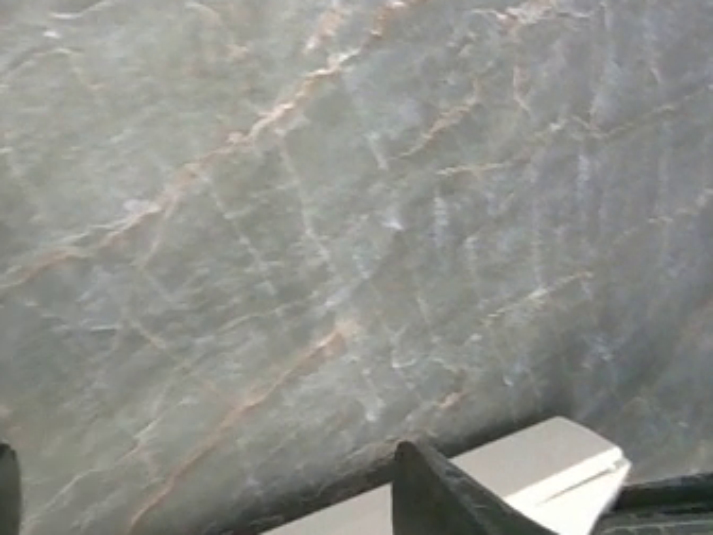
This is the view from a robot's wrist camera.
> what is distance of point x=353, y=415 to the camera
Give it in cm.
19.7 centimeters
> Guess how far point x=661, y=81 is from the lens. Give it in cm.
23.8 centimeters
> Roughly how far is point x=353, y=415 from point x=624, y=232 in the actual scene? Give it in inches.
3.7 inches
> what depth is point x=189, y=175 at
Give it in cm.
15.2 centimeters
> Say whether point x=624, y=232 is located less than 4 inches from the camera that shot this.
no
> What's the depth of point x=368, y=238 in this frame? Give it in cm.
18.5 centimeters
